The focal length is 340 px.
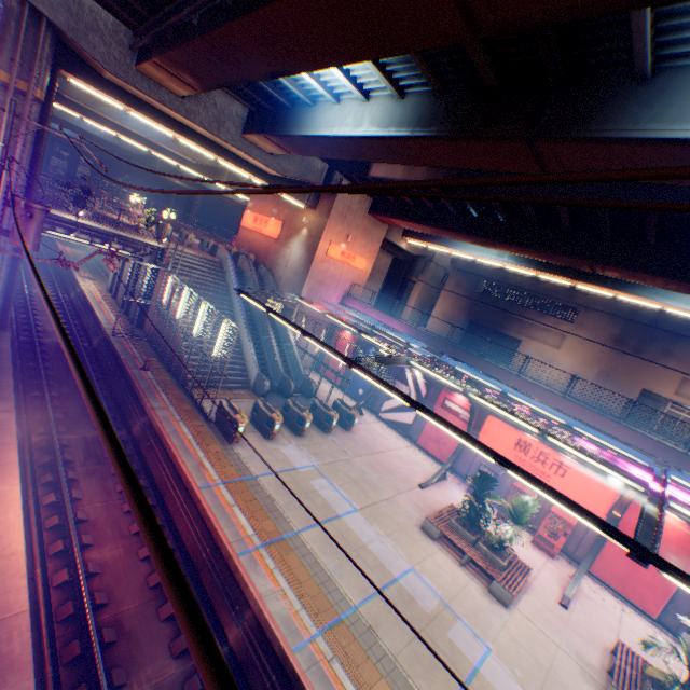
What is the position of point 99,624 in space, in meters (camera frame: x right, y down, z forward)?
(-6.04, 6.89, 8.50)

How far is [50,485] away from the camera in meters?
11.6

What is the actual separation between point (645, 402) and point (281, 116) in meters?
39.3

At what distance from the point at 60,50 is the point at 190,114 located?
524 cm

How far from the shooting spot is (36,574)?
9.17 m

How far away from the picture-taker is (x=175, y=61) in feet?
43.6

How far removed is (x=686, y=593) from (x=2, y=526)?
24.1 metres

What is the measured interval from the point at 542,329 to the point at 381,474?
29.3m

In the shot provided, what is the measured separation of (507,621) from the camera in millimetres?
11859

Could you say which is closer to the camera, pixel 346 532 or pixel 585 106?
pixel 585 106

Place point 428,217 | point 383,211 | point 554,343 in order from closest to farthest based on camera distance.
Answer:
point 428,217 < point 383,211 < point 554,343

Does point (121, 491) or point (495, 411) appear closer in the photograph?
point (495, 411)

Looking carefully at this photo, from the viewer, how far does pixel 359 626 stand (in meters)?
9.66

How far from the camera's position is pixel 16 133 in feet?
47.6

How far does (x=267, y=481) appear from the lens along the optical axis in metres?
14.0

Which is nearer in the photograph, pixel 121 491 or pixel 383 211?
pixel 121 491

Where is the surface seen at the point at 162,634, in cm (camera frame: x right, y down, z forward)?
(-466, 739, 880)

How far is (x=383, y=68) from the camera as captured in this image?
36.5ft

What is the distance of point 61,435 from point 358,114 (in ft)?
56.9

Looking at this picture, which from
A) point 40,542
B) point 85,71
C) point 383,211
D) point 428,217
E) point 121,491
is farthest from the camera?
point 383,211

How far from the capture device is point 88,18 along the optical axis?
14125 millimetres

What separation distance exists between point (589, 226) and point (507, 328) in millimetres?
24454

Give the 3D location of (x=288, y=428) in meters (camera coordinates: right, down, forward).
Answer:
(-3.09, 4.56, 18.84)
